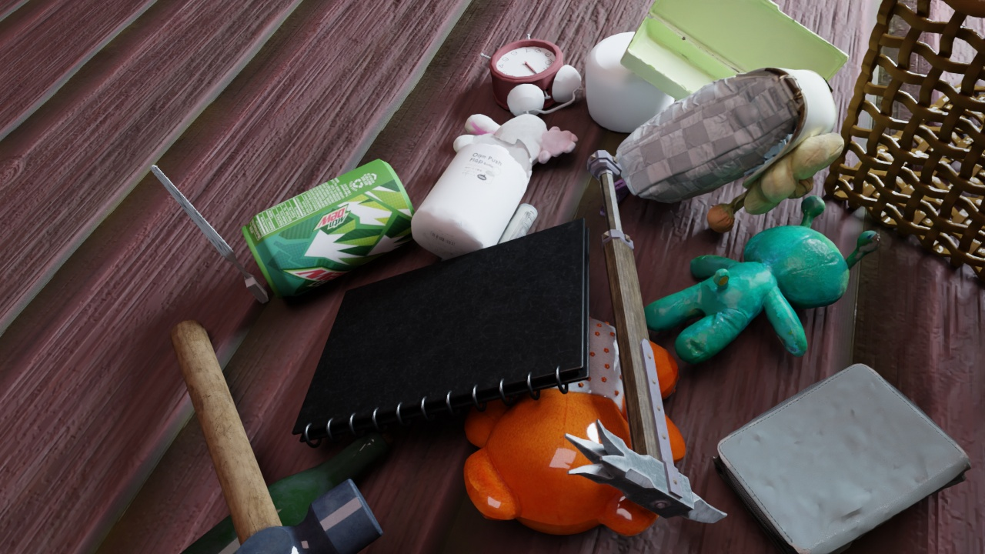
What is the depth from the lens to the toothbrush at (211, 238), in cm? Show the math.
Edges: (153, 165), (267, 302)
True size across the view ≈ 15.0 cm
Size in pixels = √((267 − 153)² + (302 − 165)²) = 178 px
Focal length ≈ 710 px
Depth = focal length × true size / size in pixels = 710 × 15.0 / 178 = 59.8 cm
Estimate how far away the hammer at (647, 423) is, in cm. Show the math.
Edges: (594, 151), (708, 522)
True size across the view ≈ 28.1 cm
Size in pixels = √((708 − 594)² + (522 − 151)²) = 388 px
Depth = focal length × true size / size in pixels = 710 × 28.1 / 388 = 51.4 cm
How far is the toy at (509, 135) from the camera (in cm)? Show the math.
Edges: (464, 127), (576, 144)
True size across the view ≈ 11.7 cm
Size in pixels = √((576 − 464)² + (144 − 127)²) = 113 px
Depth = focal length × true size / size in pixels = 710 × 11.7 / 113 = 73.5 cm
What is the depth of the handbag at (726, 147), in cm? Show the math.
Edges: (631, 194), (834, 99)
True size across the view ≈ 19.4 cm
Size in pixels = √((834 − 631)² + (194 − 99)²) = 224 px
Depth = focal length × true size / size in pixels = 710 × 19.4 / 224 = 61.5 cm
